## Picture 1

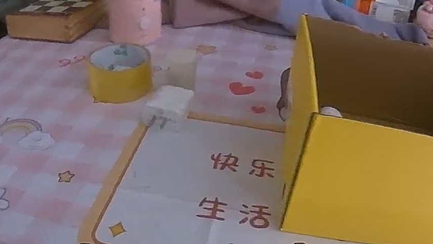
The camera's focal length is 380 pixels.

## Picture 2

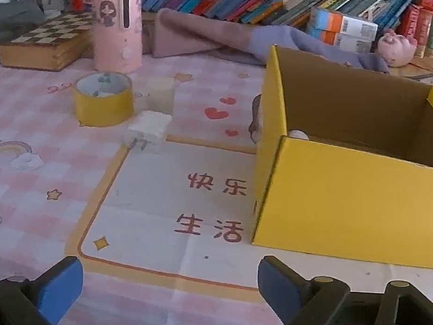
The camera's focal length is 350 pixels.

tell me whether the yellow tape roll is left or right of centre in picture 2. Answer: left
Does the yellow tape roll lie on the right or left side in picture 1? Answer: left
